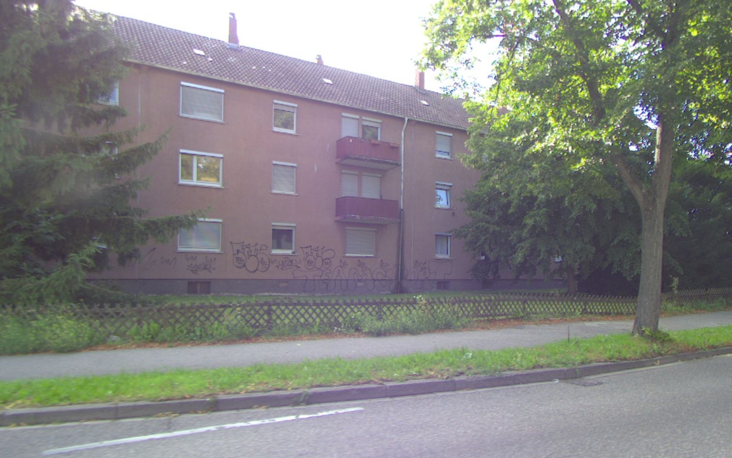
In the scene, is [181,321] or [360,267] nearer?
[181,321]

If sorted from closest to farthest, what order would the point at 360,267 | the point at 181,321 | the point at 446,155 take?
1. the point at 181,321
2. the point at 360,267
3. the point at 446,155

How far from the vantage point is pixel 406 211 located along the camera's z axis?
27422mm

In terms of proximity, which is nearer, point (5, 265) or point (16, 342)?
point (16, 342)

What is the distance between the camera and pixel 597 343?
28.4 ft

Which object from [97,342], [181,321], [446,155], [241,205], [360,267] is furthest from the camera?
[446,155]

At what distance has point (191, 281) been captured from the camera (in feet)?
69.6

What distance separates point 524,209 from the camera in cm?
2294

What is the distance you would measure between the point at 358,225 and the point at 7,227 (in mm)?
16251

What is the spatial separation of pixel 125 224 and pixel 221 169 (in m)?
9.74

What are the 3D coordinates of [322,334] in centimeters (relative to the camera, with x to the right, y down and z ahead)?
(-86, 200, 978)

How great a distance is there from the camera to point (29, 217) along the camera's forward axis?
10687 millimetres

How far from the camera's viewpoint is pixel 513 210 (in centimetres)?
2246

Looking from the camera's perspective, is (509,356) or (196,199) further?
(196,199)

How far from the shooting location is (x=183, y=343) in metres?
8.46

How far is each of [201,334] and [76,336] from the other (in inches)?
79.9

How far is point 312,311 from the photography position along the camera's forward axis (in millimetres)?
12399

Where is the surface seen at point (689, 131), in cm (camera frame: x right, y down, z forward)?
(553, -159, 884)

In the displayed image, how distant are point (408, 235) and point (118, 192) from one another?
17.4 meters

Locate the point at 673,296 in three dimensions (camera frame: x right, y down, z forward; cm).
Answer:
(1061, 225, 1747)

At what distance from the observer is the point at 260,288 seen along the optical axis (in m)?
22.8

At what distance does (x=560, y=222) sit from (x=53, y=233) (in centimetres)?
1816

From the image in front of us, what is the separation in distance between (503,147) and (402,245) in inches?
660
